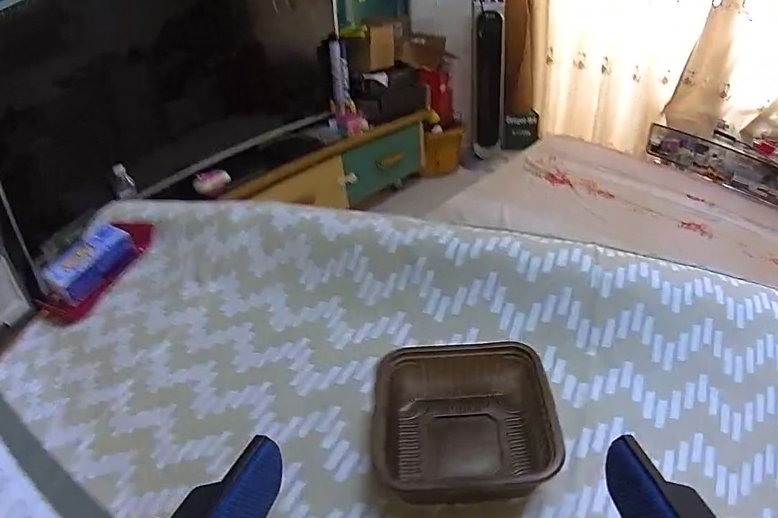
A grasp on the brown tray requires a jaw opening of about 71 mm.
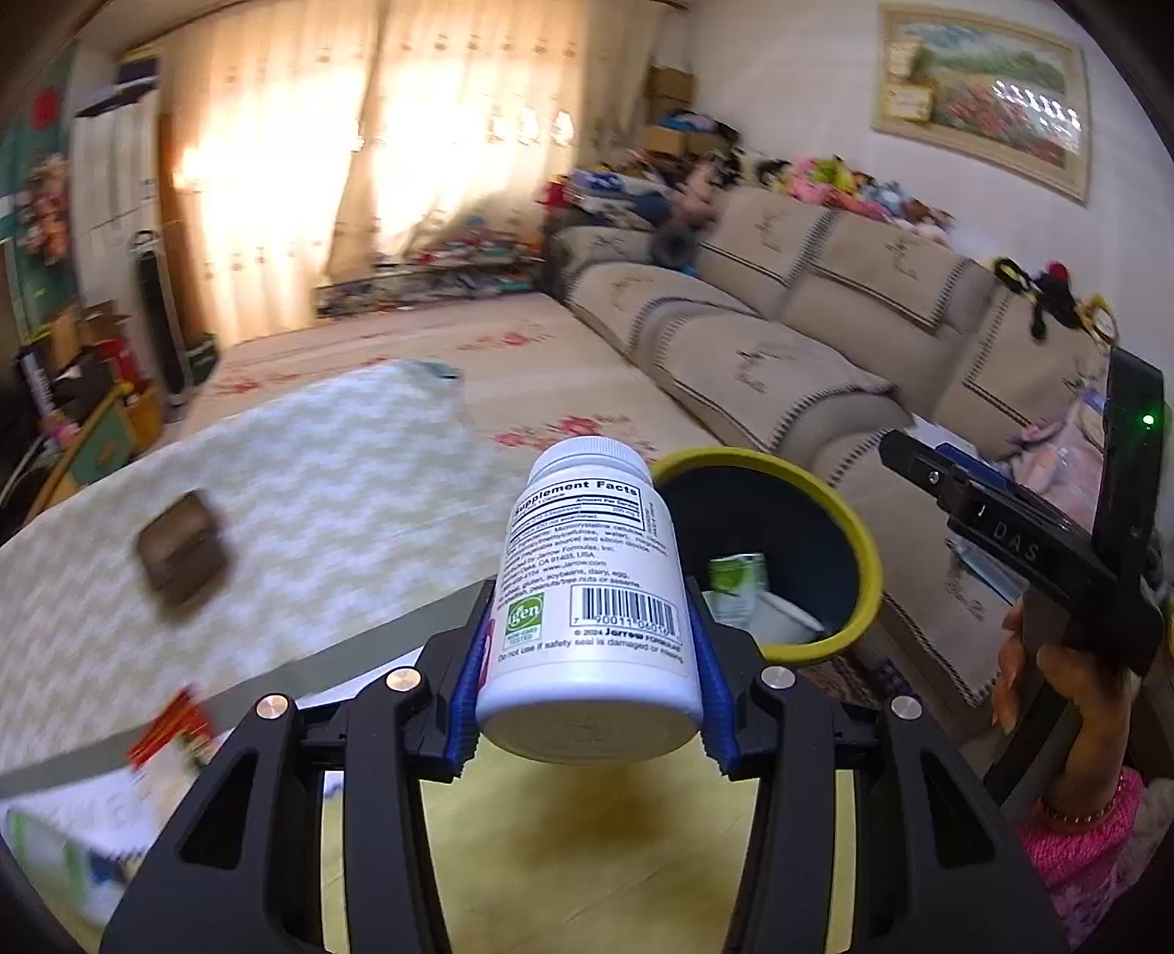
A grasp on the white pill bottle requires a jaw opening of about 41 mm.
